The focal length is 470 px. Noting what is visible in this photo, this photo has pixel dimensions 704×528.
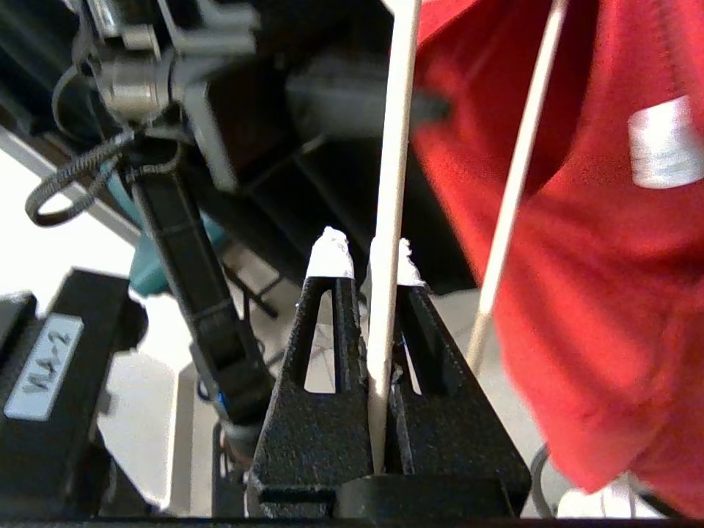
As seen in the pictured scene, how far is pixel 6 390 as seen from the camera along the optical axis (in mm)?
132

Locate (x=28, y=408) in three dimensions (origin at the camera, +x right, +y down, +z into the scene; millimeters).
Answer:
(-92, 41, 128)

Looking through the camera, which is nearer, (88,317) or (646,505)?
(88,317)

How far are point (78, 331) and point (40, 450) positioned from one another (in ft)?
0.15

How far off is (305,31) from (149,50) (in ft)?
0.33

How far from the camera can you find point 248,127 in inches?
9.07

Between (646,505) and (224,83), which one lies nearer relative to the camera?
(224,83)

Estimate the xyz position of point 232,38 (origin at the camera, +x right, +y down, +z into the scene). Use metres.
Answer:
(-0.061, -0.115, 0.238)

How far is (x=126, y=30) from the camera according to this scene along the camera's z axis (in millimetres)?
268

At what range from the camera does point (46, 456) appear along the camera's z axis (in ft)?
0.39

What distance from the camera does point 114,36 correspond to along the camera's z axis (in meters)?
0.28

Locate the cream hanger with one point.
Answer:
(390, 221)

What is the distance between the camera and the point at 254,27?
0.778ft

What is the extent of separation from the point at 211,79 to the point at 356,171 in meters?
0.31

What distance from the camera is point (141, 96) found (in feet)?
0.94

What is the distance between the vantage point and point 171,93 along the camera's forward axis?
0.27 meters

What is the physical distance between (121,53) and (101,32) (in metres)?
0.01
